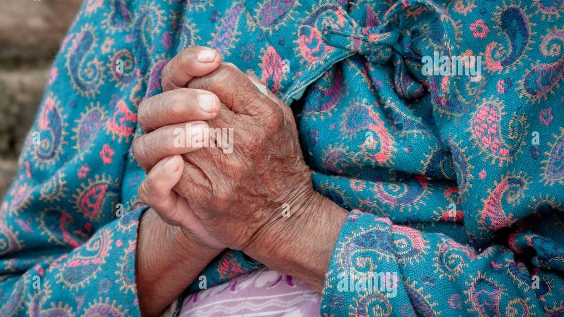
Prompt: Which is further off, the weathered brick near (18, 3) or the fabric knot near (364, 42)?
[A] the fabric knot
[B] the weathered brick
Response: [B]

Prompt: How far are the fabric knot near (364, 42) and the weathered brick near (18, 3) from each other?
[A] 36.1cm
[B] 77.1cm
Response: [A]

